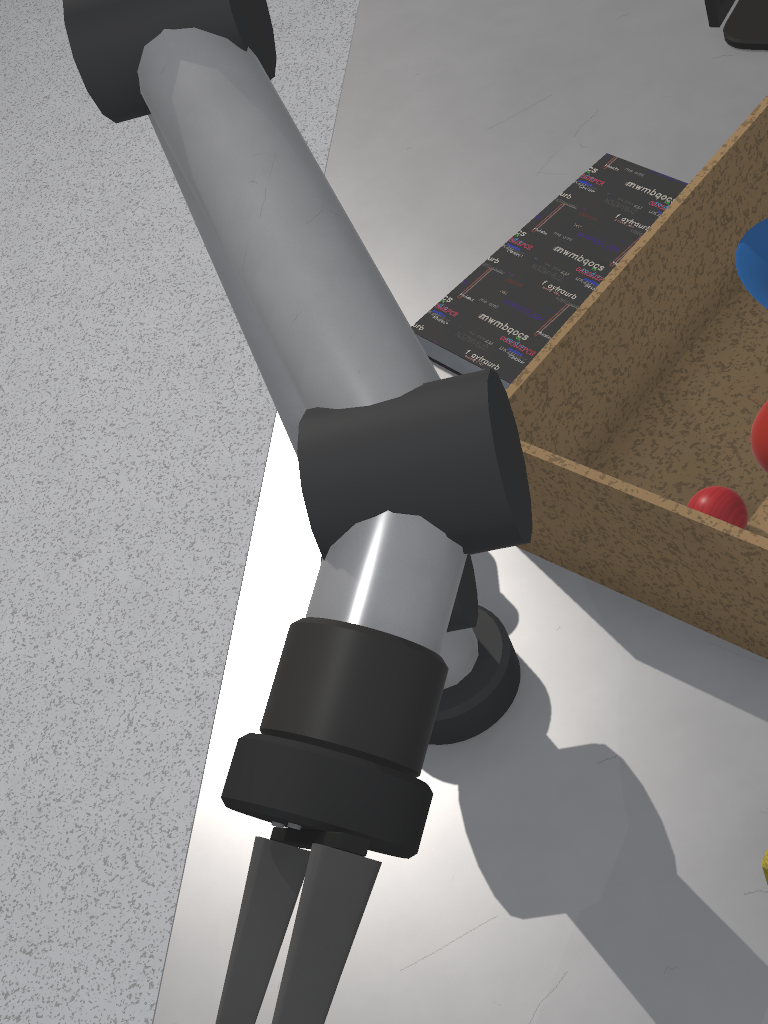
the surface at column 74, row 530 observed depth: 2.32 metres
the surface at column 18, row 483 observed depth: 2.43 metres
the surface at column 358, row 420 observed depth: 0.64 metres
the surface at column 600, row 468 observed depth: 1.15 metres
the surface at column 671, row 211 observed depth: 1.13 metres
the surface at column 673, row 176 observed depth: 1.34 metres
